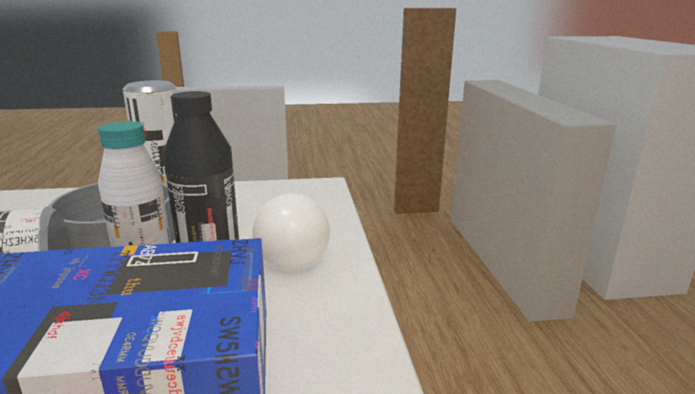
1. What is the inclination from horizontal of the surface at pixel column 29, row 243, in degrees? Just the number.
49
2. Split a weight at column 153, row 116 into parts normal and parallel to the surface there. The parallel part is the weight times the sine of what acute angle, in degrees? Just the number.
90
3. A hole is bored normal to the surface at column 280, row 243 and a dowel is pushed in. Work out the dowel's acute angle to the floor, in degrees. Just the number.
12
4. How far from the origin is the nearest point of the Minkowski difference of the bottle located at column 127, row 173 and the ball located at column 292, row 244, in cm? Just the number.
6.6
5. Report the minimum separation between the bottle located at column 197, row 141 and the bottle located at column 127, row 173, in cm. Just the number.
0.8
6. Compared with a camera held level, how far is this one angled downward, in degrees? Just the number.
22
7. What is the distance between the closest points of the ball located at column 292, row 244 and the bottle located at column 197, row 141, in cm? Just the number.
1.7
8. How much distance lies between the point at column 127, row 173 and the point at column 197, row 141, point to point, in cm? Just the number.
5.7
